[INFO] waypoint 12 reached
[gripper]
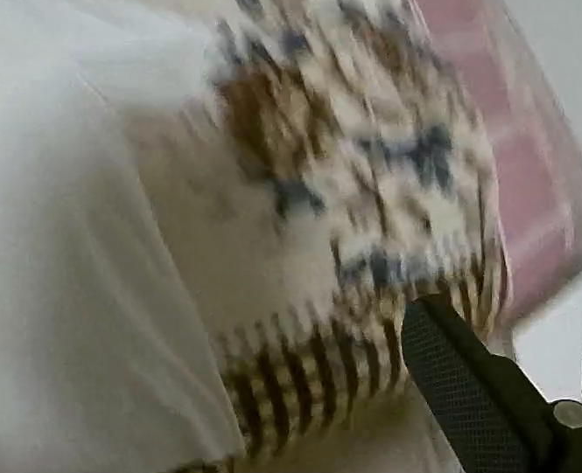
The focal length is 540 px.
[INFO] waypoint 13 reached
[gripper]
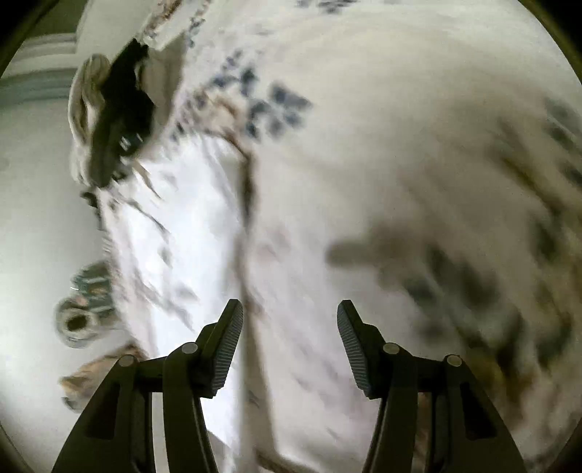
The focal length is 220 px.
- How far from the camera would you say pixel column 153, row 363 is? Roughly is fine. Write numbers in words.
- Six centimetres.
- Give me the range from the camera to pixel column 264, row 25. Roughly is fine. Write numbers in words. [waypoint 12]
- Forty-nine centimetres.
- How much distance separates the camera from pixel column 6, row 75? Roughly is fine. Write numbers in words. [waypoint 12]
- Forty centimetres.
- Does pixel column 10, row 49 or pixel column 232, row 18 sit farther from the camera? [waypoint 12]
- Pixel column 232, row 18.
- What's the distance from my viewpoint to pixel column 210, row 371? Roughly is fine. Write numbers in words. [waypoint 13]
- Six centimetres.
